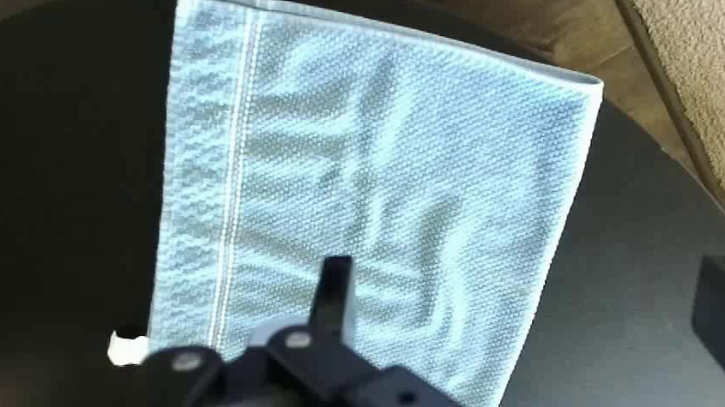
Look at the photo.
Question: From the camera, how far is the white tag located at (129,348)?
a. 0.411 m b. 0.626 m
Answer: b.

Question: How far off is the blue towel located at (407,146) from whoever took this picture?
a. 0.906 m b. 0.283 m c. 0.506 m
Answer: c.

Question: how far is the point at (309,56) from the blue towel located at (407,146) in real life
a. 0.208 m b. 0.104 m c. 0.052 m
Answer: b.

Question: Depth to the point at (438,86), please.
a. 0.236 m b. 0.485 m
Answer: b.

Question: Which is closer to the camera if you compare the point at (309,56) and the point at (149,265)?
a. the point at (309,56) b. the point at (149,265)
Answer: a.

